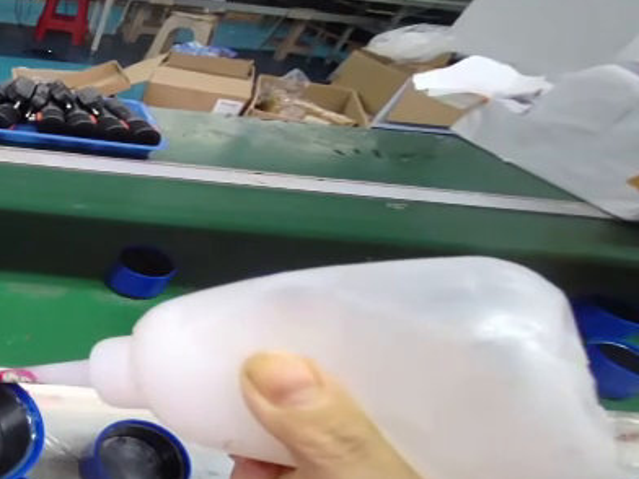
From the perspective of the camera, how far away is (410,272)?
0.141 meters

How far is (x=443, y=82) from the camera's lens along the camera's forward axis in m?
1.342

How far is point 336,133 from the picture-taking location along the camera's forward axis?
1149 millimetres

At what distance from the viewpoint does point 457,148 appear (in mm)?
1264

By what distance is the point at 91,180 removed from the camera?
620 mm
